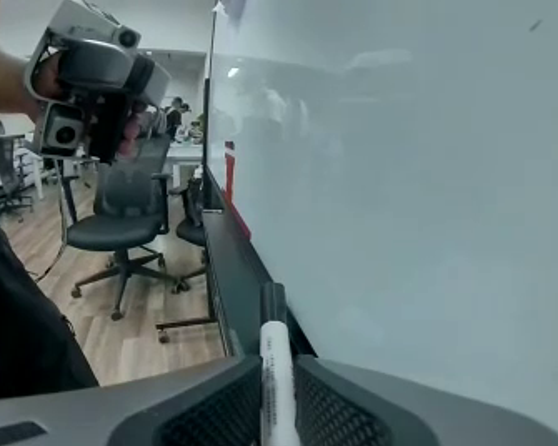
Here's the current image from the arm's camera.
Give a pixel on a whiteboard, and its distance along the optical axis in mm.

(502,147), 56 mm

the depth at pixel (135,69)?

132 mm

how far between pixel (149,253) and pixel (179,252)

229 mm

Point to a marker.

(274,396)

